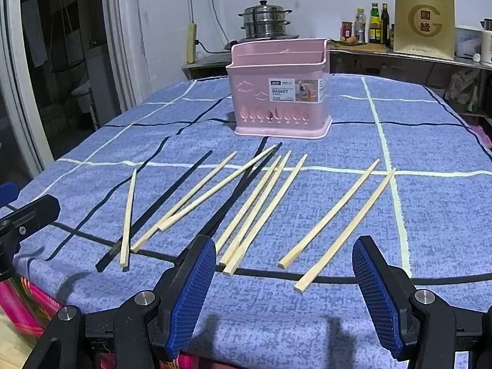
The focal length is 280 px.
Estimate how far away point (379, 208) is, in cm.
25.7
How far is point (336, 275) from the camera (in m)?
0.194
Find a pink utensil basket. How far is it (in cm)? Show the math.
Location: (280, 90)
Edge pixels: (231, 92), (328, 88)
Apparent span = √((328 - 231)² + (92 - 88)²) = 97 px
Real span ≈ 14.4 cm
Distance = focal length × real span / apparent span = 280 × 14.4 / 97 = 41.6 cm
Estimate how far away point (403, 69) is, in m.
1.478
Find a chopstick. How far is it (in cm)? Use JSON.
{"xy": [310, 275], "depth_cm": 19.4}
